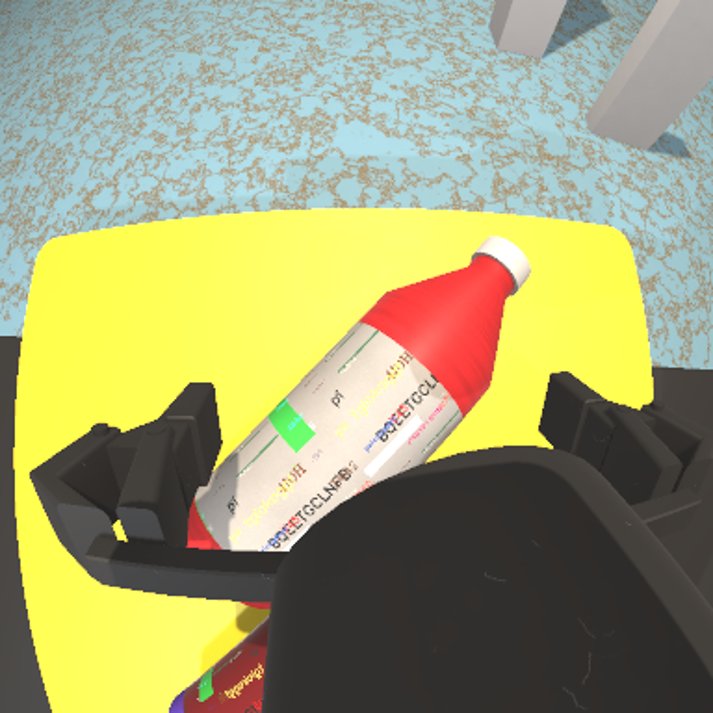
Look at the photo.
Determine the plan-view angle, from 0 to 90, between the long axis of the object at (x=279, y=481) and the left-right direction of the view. 47 deg
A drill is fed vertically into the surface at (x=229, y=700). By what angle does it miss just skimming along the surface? 52 deg
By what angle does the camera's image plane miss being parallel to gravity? 80 deg
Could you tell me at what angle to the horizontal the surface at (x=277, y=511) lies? 0 deg
